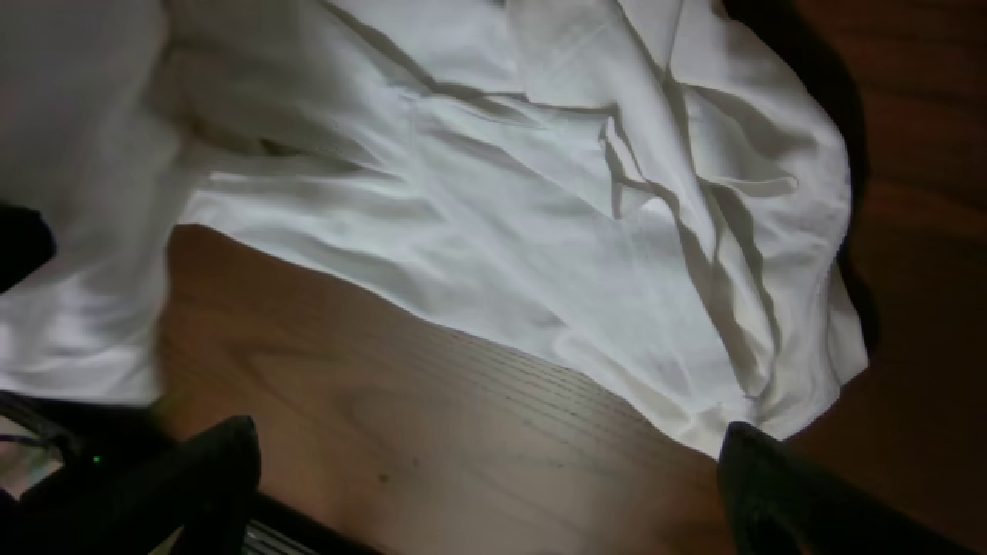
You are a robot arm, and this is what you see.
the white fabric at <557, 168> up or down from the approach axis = up
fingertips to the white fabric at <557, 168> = 14.0 centimetres
